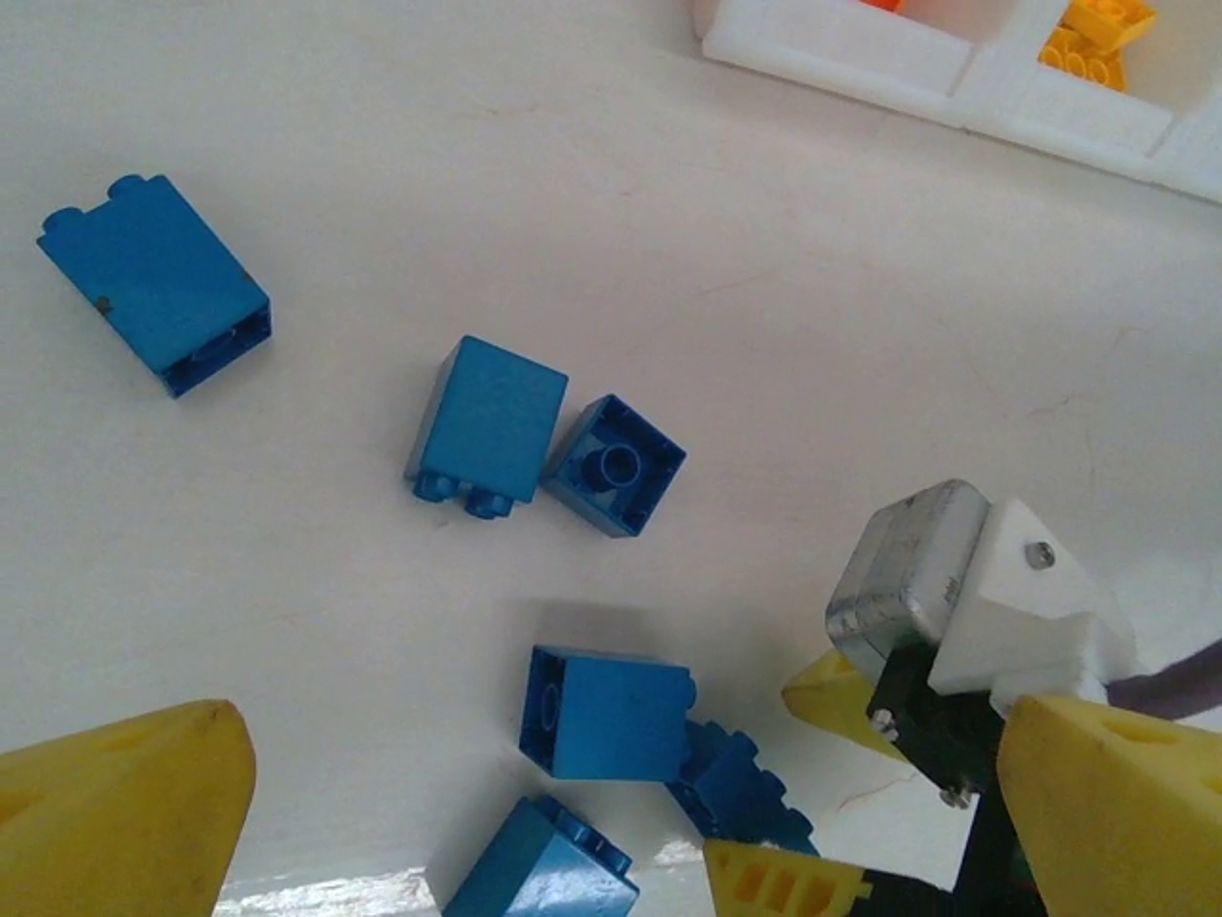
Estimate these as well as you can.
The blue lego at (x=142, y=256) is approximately three centimetres in width.
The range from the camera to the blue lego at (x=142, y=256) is seventeen centimetres.
